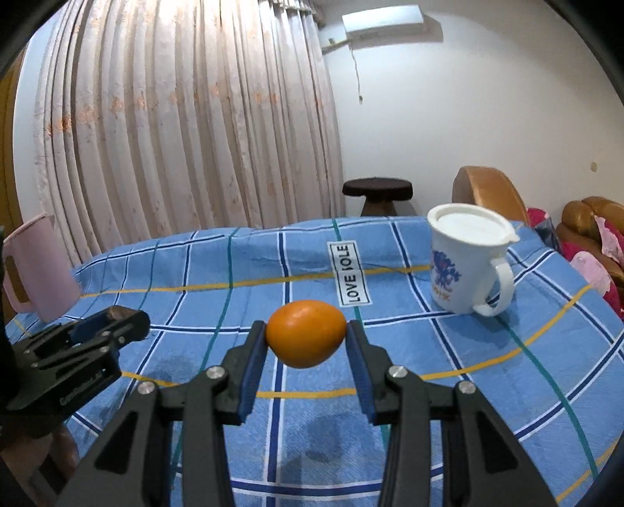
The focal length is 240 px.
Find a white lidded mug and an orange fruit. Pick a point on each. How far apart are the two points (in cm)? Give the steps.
White lidded mug: pixel (468, 261), depth ≈ 17.9 cm
Orange fruit: pixel (306, 338), depth ≈ 10.6 cm
Gap across the image ≈ 15.2 cm
Depth gap = 17.9 - 10.6 = 7.3 cm
Straight-line distance = √(gap across the image² + depth gap²) = √(15.2² + 7.3²) = 16.9 cm
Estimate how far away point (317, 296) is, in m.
0.280
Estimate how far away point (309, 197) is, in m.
2.080
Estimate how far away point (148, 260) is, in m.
0.350
